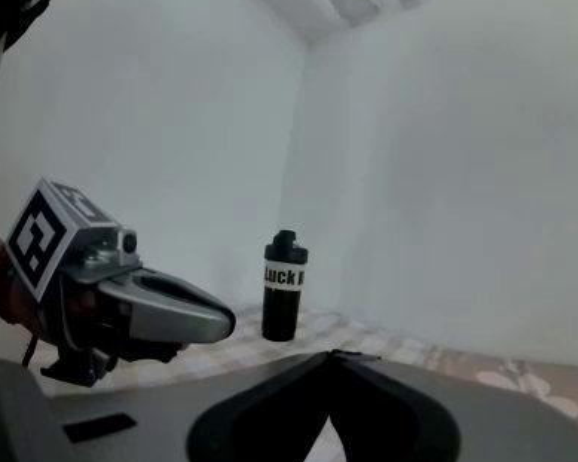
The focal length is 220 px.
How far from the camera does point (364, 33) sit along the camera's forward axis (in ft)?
2.160

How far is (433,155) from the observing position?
46.6cm

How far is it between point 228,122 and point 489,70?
2.493 ft

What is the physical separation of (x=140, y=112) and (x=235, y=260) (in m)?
0.490

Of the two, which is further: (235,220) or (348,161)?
(235,220)

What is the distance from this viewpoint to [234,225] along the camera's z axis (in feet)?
2.281

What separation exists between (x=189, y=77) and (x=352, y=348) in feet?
2.624

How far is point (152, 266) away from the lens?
1.769 feet

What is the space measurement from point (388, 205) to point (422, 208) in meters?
0.089

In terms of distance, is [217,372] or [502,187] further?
[502,187]

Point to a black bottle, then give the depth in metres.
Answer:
(286, 288), 0.415 metres

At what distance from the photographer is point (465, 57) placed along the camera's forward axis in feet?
1.355

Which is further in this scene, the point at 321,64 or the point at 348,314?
the point at 321,64

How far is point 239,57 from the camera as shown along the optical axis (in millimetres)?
656

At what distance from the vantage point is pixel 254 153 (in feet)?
2.404

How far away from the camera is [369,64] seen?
62.7 cm

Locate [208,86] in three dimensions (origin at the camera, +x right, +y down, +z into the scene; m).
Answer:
(-0.250, -0.426, 0.606)

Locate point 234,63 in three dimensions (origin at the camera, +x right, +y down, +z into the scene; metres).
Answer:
(-0.196, -0.546, 0.646)
